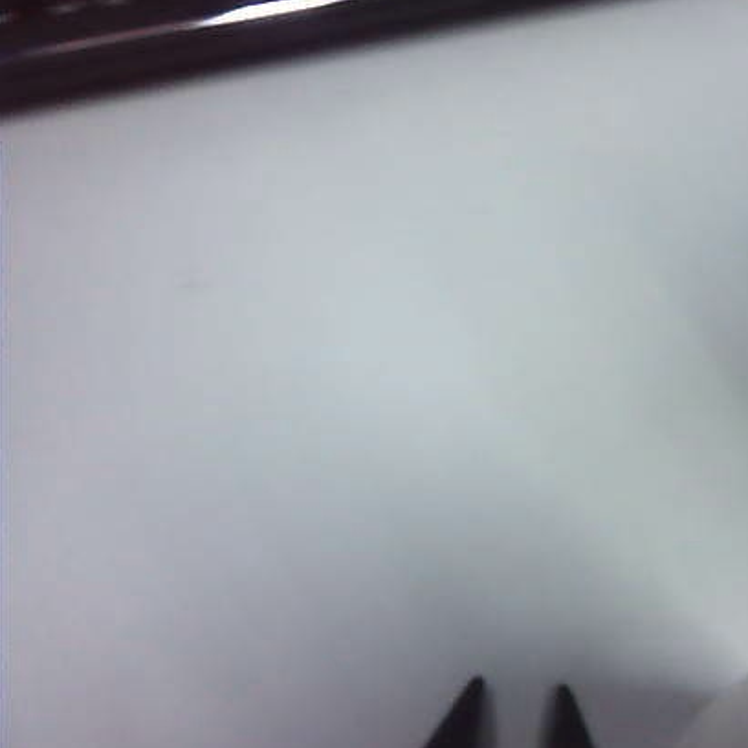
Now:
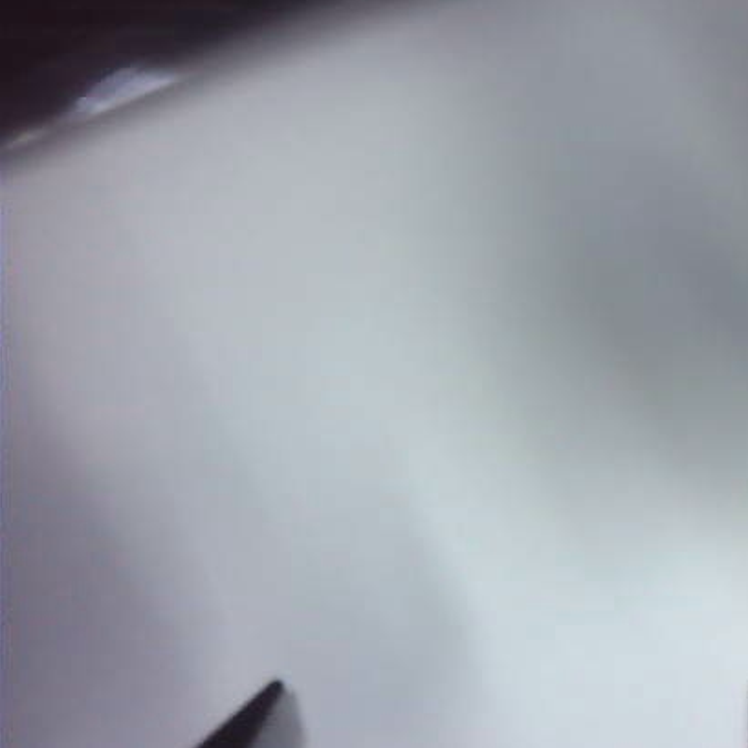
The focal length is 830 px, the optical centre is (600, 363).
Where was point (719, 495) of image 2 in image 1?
[513, 583]
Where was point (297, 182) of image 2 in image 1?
[30, 232]
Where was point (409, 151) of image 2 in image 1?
[170, 211]
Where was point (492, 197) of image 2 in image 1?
[261, 259]
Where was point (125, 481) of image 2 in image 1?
out of view
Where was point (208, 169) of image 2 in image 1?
out of view
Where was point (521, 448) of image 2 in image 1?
[269, 527]
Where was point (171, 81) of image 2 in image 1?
out of view
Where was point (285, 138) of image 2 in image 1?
[24, 190]
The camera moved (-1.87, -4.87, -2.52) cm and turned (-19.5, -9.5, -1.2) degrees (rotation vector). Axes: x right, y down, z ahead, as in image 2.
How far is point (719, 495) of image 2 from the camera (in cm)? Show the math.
Match in image 1: (513, 583)
Lens distortion: small
Without the rotation = (513, 583) rotated by (19.5, 9.5, 1.2) degrees = (651, 294)
Shift in y = 294 - 495 = -201 px
Pixels from centre = 294 - 363 = -69 px
Depth = (focal length · move down - pixels from centre · move ahead) / shift = (830 · (-4.87) - (-69) · (-2.52)) / (-201) = (-4042.1 - 173.88) / (-201) = -4215.98 / (-201) = 21.0 cm
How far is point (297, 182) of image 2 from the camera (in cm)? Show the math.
Match in image 1: (30, 232)
Lens distortion: small
Without the rotation = (30, 232) rotated by (19.5, 9.5, 1.2) degrees = (168, -69)
Shift in y = -69 - 182 = -251 px
Pixels from centre = -69 - 363 = -432 px
Depth = (focal length · move down - pixels from centre · move ahead) / shift = (830 · (-4.87) - (-432) · (-2.52)) / (-251) = (-4042.1 - 1088.64) / (-251) = -5130.74 / (-251) = 20.4 cm
